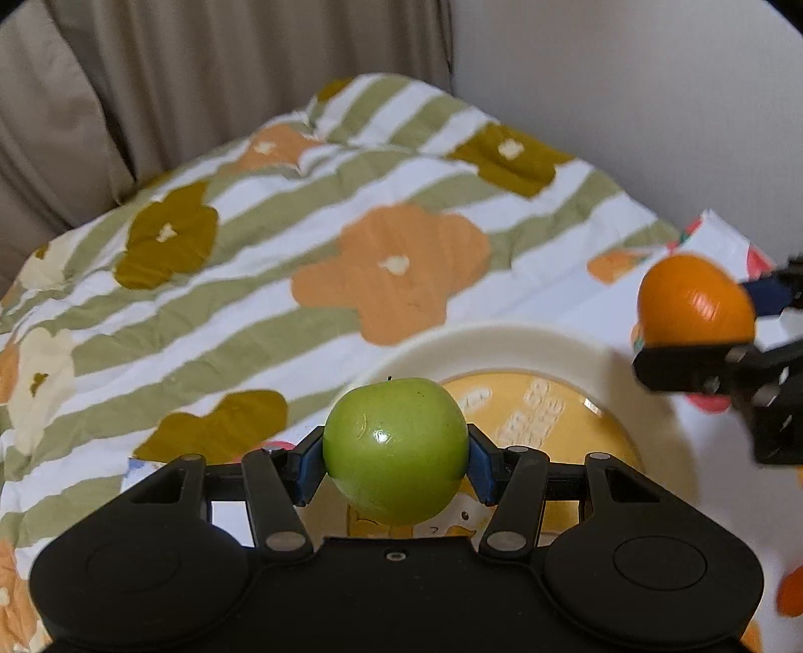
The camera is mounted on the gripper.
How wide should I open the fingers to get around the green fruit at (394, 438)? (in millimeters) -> 50 mm
